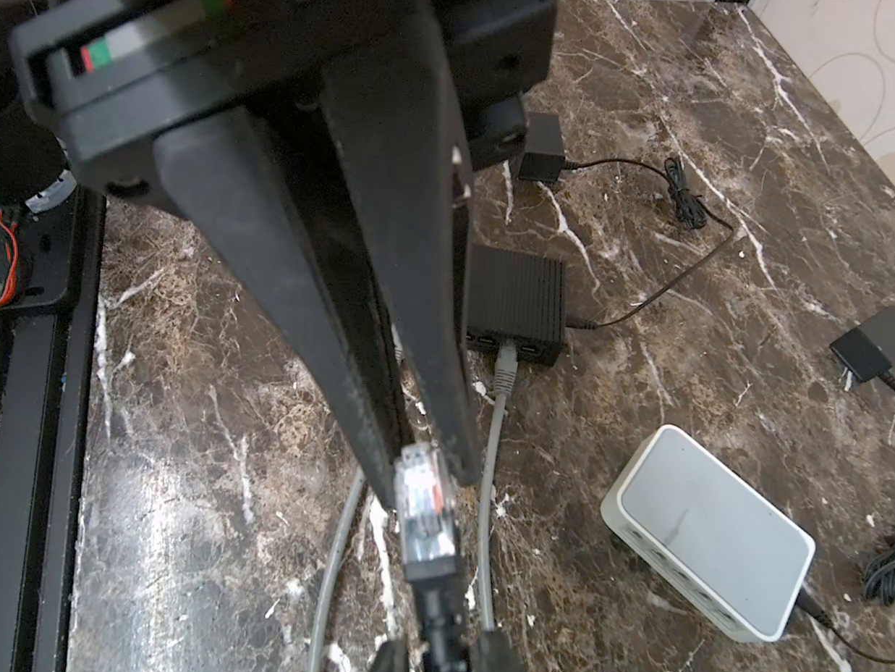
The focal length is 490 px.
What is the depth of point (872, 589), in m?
0.29
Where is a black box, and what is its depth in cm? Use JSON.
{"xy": [516, 301], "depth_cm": 32.0}
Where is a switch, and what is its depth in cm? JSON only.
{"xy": [711, 531], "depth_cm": 27.4}
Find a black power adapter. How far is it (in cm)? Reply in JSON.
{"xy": [875, 343], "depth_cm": 35.1}
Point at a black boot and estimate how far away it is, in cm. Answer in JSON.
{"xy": [440, 591], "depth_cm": 9.5}
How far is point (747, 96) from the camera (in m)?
0.52
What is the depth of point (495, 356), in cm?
32.9
